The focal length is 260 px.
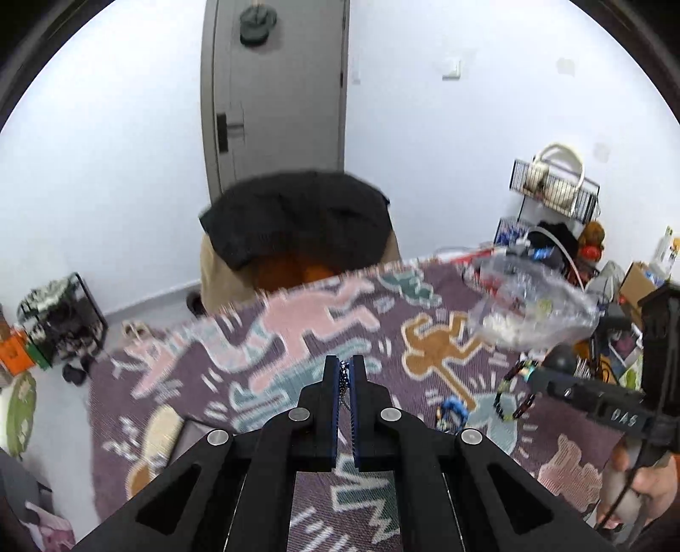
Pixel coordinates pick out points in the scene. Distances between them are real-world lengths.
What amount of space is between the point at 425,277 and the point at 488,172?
605 millimetres

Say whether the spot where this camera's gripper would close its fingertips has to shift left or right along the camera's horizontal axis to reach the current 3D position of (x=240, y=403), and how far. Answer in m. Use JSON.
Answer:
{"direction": "left", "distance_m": 0.136}

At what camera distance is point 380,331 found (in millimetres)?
427

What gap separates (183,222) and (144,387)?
1.341m

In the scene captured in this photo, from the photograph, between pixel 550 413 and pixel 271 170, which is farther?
pixel 271 170

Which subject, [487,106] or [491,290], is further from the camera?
[487,106]

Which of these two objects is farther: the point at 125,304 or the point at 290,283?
the point at 125,304

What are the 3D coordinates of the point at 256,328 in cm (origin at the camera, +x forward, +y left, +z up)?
(40.7, 13.9, -5.4)

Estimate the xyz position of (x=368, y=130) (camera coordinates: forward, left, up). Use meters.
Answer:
(1.285, -0.149, 0.951)

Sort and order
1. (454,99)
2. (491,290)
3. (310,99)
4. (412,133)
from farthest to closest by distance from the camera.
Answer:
(310,99)
(412,133)
(454,99)
(491,290)

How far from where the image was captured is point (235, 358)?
369 mm

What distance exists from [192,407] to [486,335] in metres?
0.466

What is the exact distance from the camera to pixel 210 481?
0.156 feet

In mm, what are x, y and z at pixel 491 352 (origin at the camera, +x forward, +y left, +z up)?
(390, -256, -98)

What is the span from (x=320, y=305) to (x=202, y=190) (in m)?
1.299

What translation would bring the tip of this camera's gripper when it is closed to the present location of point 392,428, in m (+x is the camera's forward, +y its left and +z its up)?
(-0.059, -0.016, -0.006)

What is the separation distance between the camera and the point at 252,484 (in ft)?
0.159

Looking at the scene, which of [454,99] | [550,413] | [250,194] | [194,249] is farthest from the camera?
[194,249]

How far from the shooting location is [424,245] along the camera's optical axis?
1224 millimetres

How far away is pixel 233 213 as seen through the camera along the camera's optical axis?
1.790ft

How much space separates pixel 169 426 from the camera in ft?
0.869

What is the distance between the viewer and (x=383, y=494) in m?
0.226

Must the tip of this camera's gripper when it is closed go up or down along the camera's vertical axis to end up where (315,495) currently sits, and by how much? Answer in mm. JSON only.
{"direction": "down", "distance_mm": 184}

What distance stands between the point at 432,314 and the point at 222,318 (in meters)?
0.370

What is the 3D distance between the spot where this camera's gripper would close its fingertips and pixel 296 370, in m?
0.249

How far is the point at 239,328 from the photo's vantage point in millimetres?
401

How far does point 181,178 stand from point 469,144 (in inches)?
57.09
